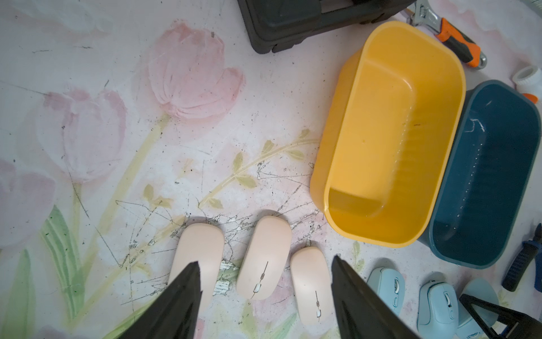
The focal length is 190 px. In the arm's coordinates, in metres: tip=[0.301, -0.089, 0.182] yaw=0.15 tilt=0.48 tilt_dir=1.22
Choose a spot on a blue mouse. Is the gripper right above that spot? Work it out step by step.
Blue mouse: at (439, 308)
Spot straight below the gripper: (237, 198)
Offset right in the image ≈ 0.339 m
Offset up in the image ≈ -0.192 m
Image right, in the arm's axes = (cos(yaw), sin(yaw)) = (cos(0.15), sin(0.15)) = (0.989, 0.149)
Image up, in the arm's axes = (-sin(yaw), cos(yaw)) = (-0.149, 0.989)
Move = offset right × image right + offset up × image up = 0.339 × (0.989, 0.149) + (-0.192) × (-0.149, 0.989) = (0.364, -0.139) m
Goal = tip + move = (0.301, -0.089) + (0.364, -0.139) = (0.665, -0.228) m
Length of the move = √(0.364² + (-0.139)²) = 0.390 m
Lined up (within 0.02 m)? 0.390 ≥ 0.02, so no
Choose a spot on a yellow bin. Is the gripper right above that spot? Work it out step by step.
Yellow bin: at (386, 141)
Spot straight below the gripper: (237, 198)
Offset right in the image ≈ 0.233 m
Offset up in the image ≈ 0.074 m
Image right, in the arm's axes = (cos(yaw), sin(yaw)) = (cos(0.15), sin(0.15)) = (0.989, 0.149)
Image up, in the arm's axes = (-sin(yaw), cos(yaw)) = (-0.149, 0.989)
Move = offset right × image right + offset up × image up = 0.233 × (0.989, 0.149) + 0.074 × (-0.149, 0.989) = (0.219, 0.108) m
Goal = tip + move = (0.301, -0.089) + (0.219, 0.108) = (0.520, 0.019) m
Length of the move = √(0.219² + 0.108²) = 0.244 m
Lined up (within 0.02 m)? 0.244 ≥ 0.02, so no
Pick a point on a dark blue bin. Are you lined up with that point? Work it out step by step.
Dark blue bin: at (465, 236)
Spot straight below the gripper: (237, 198)
Offset right in the image ≈ 0.387 m
Offset up in the image ≈ -0.076 m
Image right, in the arm's axes = (cos(yaw), sin(yaw)) = (cos(0.15), sin(0.15)) = (0.989, 0.149)
Image up, in the arm's axes = (-sin(yaw), cos(yaw)) = (-0.149, 0.989)
Move = offset right × image right + offset up × image up = 0.387 × (0.989, 0.149) + (-0.076) × (-0.149, 0.989) = (0.394, -0.018) m
Goal = tip + move = (0.301, -0.089) + (0.394, -0.018) = (0.695, -0.107) m
Length of the move = √(0.394² + (-0.018)²) = 0.394 m
Lined up (within 0.02 m)? 0.394 ≥ 0.02, so no
